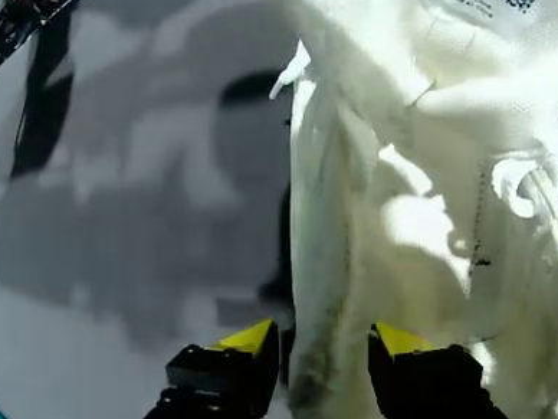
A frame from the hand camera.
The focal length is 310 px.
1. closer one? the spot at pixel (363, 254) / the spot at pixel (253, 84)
Pretty sure it's the spot at pixel (363, 254).
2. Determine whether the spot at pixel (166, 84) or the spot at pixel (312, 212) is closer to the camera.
Should be the spot at pixel (312, 212).
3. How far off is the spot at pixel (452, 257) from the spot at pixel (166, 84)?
Straight line: 8.6 inches.
